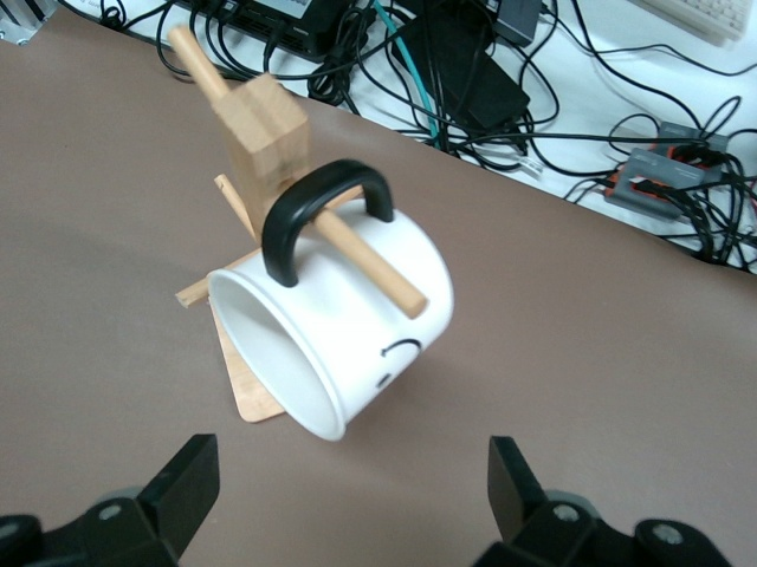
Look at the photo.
Aligning the claw with the white cup at (324, 341) in the gripper's frame takes 0.01m left and 0.04m up.
For the fingertips to be even with the white cup at (324, 341), the arm must advance 0.02m.
